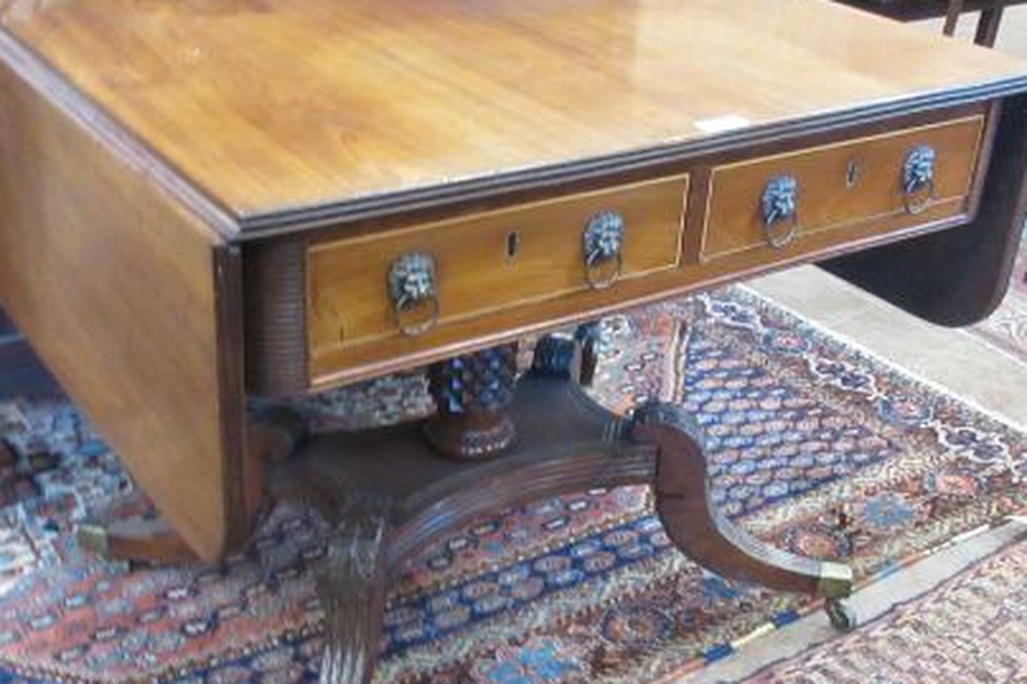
**The table drawer near x=486, y=265 is how far from the carved foot near x=339, y=675 (cm)?**
57

